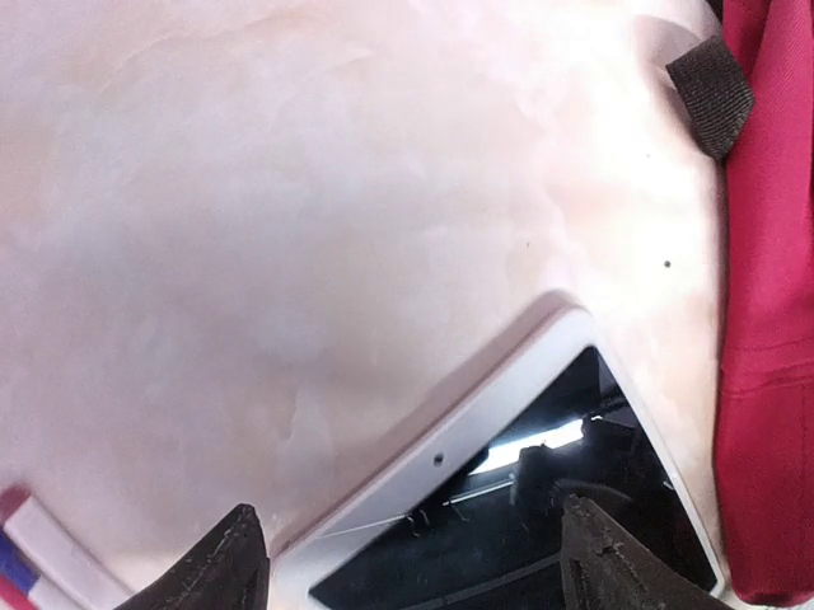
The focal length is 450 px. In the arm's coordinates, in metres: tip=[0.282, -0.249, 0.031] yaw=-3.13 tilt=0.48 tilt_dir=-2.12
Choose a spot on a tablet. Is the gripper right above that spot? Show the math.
Tablet: pixel (453, 528)
Going straight down, the gripper lands at: (387, 481)
Error right in the image: about 0.020 m
Error up in the image: about -0.018 m
Image right, in the arm's axes = (cos(yaw), sin(yaw)) = (cos(-3.13), sin(-3.13)) = (-1.000, -0.012)
Image up, in the arm's axes = (-sin(yaw), cos(yaw)) = (0.012, -1.000)
Move = error right * image right + error up * image up = 0.020 * (-1.000, -0.012) + (-0.018) * (0.012, -1.000) = (-0.020, 0.018) m
Target = tip + move = (0.282, -0.249) + (-0.020, 0.018) = (0.262, -0.231) m
Length of the move = sqrt((-0.020)^2 + 0.018^2) = 0.027 m
Lined up (within 0.02 m)? 0.027 >= 0.02, so no
